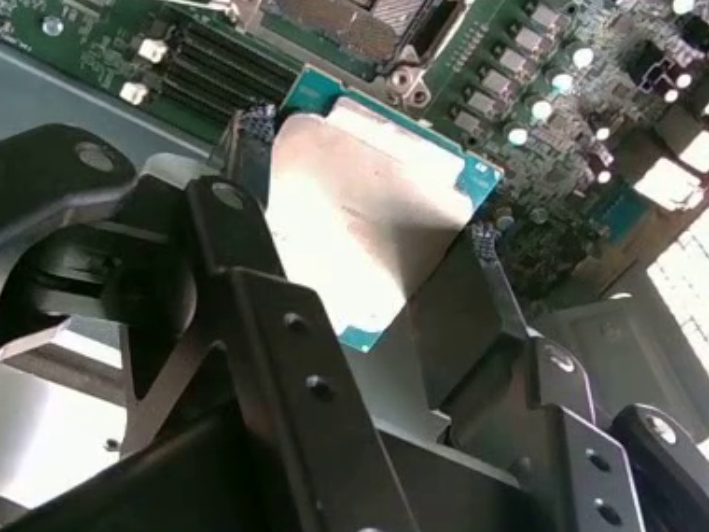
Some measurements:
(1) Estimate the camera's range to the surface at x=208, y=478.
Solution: 2.8 inches
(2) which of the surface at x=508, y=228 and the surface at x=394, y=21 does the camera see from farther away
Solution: the surface at x=508, y=228
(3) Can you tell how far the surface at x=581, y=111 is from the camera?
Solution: 12.6 inches
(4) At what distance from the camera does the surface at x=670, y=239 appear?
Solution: 12.6 inches
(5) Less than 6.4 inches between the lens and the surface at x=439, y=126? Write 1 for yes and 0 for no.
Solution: 0
